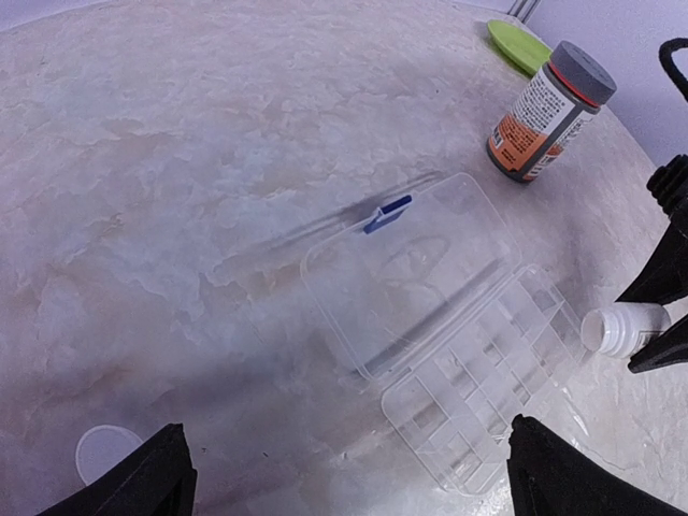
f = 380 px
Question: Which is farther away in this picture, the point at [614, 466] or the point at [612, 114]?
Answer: The point at [612, 114]

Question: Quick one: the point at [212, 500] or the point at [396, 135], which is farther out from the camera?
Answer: The point at [396, 135]

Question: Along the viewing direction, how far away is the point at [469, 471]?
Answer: Around 0.157 m

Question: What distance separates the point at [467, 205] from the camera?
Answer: Around 0.242 m

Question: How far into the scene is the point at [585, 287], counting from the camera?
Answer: Around 0.245 m

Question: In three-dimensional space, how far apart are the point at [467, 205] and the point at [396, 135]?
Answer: Around 0.069 m

